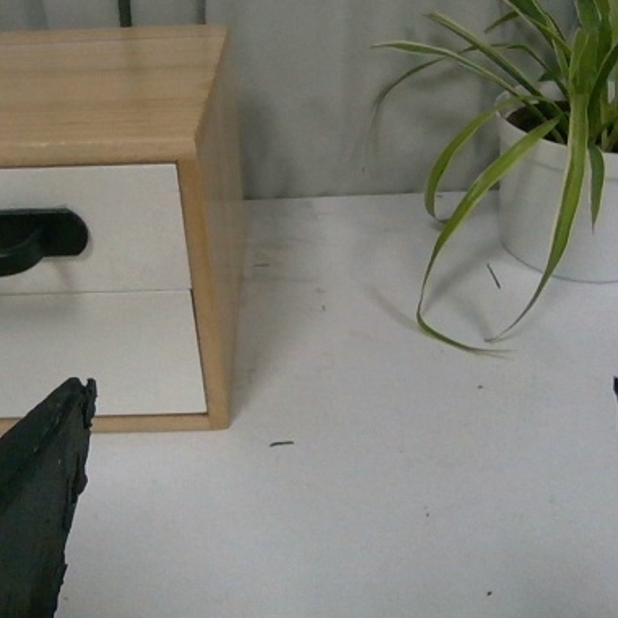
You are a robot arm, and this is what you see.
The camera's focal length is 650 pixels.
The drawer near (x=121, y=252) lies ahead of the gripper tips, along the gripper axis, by 22 centimetres.
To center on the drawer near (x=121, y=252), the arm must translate left.
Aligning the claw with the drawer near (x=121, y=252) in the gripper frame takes 9 centimetres to the left and 11 centimetres down.
